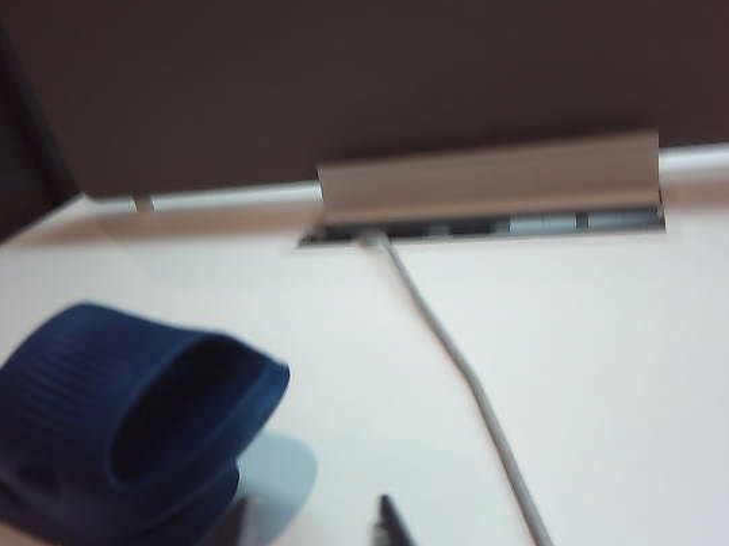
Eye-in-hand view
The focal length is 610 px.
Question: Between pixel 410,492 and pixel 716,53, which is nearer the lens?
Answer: The closer one is pixel 410,492.

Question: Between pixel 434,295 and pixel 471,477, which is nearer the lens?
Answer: The closer one is pixel 471,477.

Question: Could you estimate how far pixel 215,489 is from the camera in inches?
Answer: About 13.6 in from the camera.

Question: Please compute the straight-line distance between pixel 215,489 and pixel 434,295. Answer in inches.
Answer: ~9.9 in

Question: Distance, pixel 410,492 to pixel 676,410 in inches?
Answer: I get 6.3 in.

